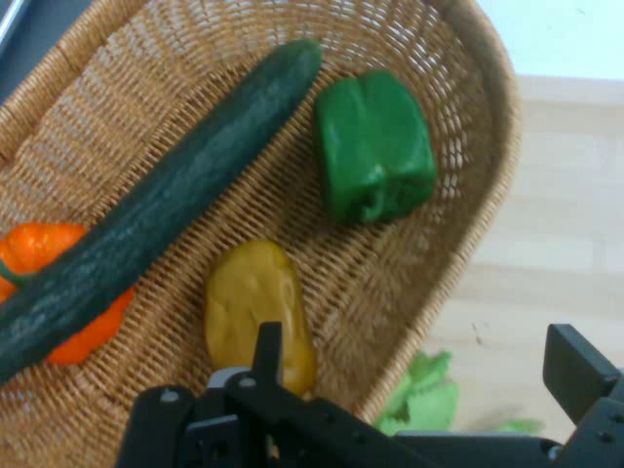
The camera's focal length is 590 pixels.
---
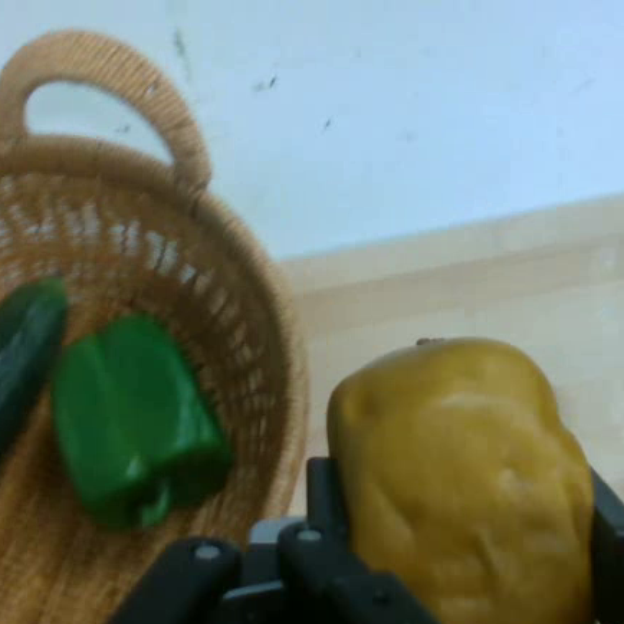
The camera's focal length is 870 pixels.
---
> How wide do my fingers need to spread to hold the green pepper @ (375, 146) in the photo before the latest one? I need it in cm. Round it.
About 6 centimetres.
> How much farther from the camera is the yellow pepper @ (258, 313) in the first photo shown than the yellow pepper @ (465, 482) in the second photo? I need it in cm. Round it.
16 centimetres.
